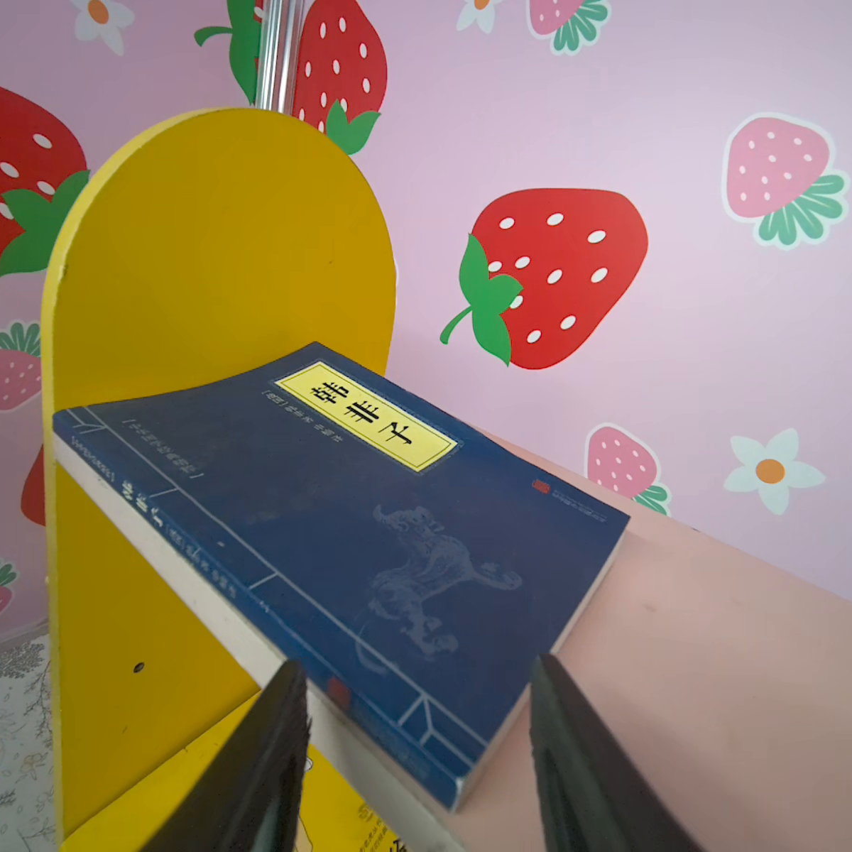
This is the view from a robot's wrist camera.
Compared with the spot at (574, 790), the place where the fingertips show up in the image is higher.
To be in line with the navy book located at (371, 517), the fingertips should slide 0.6 inches to the left.
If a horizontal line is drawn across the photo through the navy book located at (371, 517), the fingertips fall below it.
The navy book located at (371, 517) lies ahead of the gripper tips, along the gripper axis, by 2.6 inches.
